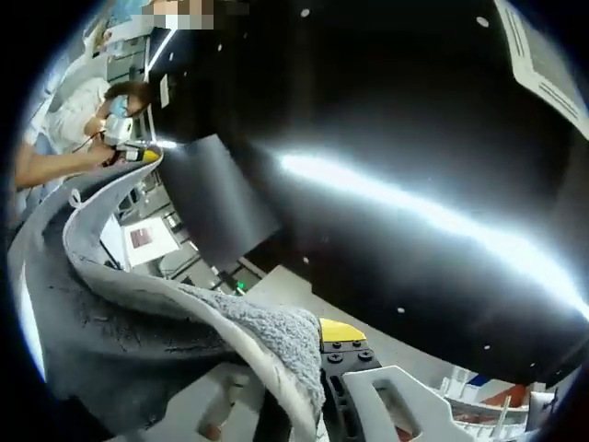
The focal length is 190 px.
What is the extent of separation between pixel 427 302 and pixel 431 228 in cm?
99.3

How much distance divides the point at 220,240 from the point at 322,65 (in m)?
1.816

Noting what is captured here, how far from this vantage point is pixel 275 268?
11.038ft

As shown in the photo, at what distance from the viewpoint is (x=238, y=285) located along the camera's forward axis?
3.745 m

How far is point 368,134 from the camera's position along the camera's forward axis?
59.84 inches

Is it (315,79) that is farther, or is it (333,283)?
(333,283)

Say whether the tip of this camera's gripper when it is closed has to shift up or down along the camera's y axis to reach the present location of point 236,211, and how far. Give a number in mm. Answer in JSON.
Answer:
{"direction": "up", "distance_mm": 132}

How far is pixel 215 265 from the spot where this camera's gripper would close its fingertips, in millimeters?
650

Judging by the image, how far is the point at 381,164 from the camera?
1.588 meters

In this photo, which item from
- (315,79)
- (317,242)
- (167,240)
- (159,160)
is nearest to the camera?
(159,160)

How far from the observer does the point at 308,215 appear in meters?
2.510

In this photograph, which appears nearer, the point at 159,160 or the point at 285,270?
the point at 159,160

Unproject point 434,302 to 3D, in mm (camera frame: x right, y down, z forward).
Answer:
(1557, 880, 1860)

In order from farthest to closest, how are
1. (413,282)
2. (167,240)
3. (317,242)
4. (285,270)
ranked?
(285,270)
(317,242)
(413,282)
(167,240)

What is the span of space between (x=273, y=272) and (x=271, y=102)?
8.606 ft

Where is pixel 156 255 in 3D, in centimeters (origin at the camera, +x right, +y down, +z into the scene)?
(-53.3, 9.2, 54.2)

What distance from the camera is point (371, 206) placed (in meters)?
1.926

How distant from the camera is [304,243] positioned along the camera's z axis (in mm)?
2824

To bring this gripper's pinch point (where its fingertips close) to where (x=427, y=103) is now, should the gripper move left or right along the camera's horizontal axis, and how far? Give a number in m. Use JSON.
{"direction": "right", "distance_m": 0.939}

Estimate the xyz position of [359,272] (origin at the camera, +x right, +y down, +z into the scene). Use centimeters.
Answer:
(69.0, 54.8, 241.7)

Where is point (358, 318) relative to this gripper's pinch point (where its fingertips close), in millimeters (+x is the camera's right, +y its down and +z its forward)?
(818, 1345, 2656)

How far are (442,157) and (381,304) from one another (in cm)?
200.4

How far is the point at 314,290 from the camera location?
3.168 m

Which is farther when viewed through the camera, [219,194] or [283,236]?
[283,236]

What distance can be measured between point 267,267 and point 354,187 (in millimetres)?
2666

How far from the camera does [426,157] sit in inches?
50.99

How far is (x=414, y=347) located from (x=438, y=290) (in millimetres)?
1265
